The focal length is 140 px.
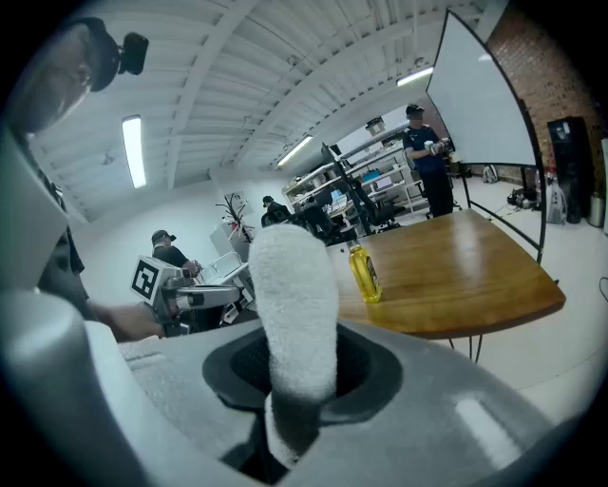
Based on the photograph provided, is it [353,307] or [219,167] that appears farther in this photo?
[219,167]

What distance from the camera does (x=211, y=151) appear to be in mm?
2168

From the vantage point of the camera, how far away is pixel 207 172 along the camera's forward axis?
2.675m

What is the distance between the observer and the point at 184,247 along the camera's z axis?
207.7cm

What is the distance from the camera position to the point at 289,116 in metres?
2.272

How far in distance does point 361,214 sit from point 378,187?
3.628 feet

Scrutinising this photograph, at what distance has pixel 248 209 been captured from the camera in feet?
9.974

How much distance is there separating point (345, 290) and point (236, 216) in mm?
1806

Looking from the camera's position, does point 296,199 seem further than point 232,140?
Yes

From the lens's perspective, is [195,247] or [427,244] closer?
[427,244]

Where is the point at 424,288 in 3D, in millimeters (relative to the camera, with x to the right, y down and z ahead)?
(290, 109, 287)

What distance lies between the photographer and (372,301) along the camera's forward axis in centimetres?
33.9

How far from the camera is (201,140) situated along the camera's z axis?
175.7 cm

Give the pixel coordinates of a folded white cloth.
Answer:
(294, 313)

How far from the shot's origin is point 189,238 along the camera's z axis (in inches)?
85.54

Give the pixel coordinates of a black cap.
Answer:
(351,237)

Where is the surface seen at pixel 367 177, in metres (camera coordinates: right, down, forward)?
(1.381, -1.514, 2.932)

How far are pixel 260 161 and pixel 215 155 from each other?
4.643ft

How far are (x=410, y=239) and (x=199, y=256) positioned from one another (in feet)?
9.539
